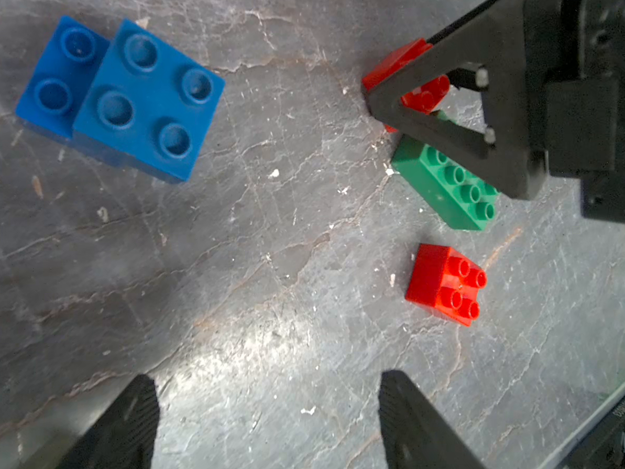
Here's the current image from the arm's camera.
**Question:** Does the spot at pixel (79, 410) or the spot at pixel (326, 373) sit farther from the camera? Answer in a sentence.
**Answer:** Looking at the spot at pixel (79, 410) and the spot at pixel (326, 373), the one further back is the spot at pixel (326, 373).

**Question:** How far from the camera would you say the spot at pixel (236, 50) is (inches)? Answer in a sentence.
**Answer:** The distance between the lens and the spot at pixel (236, 50) is 5.5 inches.

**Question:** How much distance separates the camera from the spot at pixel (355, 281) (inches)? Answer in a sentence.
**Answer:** The camera's distance to the spot at pixel (355, 281) comes out to 7.3 inches.

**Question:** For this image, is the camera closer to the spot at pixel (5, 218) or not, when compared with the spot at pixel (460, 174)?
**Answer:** Yep

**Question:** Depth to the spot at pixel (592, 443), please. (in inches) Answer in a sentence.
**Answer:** The image puts the spot at pixel (592, 443) at a depth of 13.1 inches.

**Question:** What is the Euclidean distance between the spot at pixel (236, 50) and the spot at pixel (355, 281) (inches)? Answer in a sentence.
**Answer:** Between the spot at pixel (236, 50) and the spot at pixel (355, 281), the distance is 4.6 inches.

